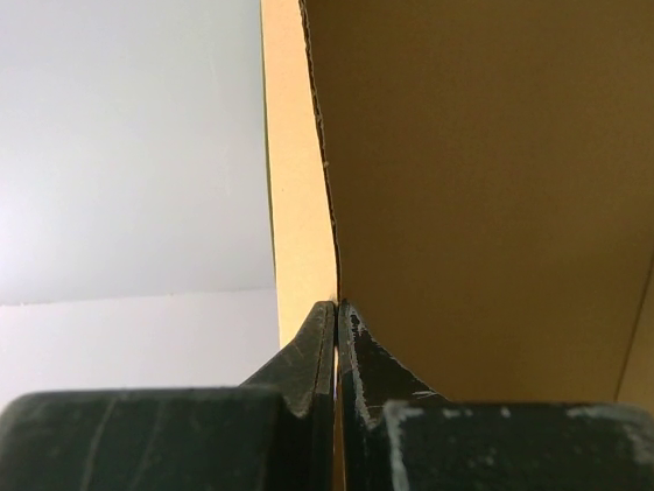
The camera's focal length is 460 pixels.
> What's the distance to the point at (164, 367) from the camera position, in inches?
36.1 in
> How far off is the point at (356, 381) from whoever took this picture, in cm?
8.3 cm
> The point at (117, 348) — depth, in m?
0.938 m
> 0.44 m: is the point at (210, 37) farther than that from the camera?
Yes
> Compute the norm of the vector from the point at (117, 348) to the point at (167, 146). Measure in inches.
18.2 in
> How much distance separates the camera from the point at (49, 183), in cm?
74.0 cm
